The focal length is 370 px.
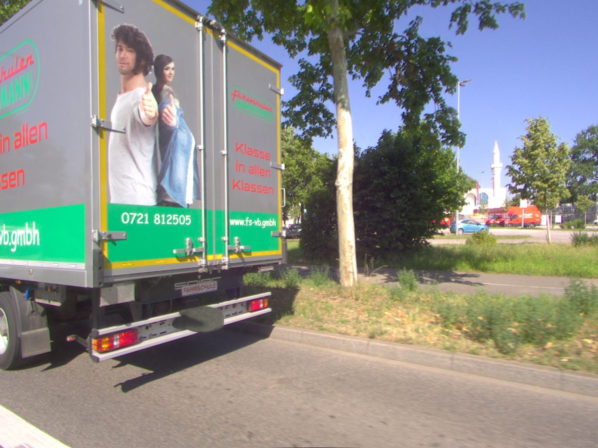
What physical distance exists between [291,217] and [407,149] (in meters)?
9.32

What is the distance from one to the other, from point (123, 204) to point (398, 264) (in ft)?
36.0

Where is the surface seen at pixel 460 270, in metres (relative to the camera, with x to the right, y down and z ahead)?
(5.10, 1.42, 11.39)

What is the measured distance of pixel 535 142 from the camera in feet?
57.3

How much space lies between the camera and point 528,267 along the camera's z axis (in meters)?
10.5

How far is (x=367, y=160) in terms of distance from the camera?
44.9 feet

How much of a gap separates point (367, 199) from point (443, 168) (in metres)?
3.03

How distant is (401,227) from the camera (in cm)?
1446

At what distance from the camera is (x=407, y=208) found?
1316cm

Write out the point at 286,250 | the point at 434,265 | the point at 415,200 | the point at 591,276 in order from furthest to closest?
the point at 415,200 > the point at 434,265 > the point at 591,276 > the point at 286,250

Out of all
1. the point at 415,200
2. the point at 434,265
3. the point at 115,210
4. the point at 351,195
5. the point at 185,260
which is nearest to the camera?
the point at 115,210

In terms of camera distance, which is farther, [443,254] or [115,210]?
[443,254]

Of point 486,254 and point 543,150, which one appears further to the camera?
point 543,150

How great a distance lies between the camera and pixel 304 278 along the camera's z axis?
10.1 metres

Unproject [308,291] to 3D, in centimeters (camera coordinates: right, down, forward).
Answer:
(21, 143, 805)

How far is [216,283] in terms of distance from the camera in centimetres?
416

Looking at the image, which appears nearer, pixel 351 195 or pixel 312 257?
pixel 351 195

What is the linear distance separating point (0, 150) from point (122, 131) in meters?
2.04

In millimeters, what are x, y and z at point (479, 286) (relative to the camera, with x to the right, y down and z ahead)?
(4446, 1482, 8835)

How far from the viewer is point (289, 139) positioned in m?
5.05

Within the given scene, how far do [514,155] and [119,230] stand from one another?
19972 millimetres

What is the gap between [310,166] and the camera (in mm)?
24429

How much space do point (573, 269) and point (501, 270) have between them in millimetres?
1780
